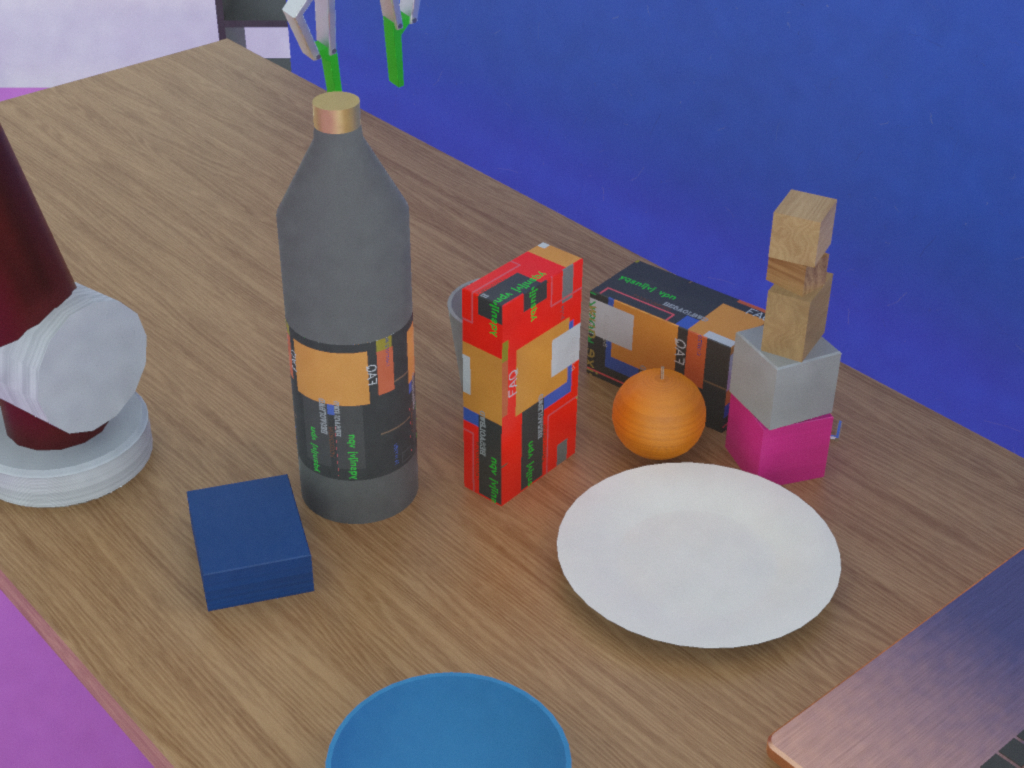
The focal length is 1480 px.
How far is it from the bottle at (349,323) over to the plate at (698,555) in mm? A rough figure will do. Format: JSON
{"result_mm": 296}

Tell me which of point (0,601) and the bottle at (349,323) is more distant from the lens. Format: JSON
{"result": "point (0,601)"}

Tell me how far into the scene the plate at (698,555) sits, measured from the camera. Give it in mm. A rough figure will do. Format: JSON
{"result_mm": 1050}

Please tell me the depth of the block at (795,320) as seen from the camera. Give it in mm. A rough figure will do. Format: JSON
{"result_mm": 1045}

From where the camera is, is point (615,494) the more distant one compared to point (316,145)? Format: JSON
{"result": true}

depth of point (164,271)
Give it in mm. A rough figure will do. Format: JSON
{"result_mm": 1381}

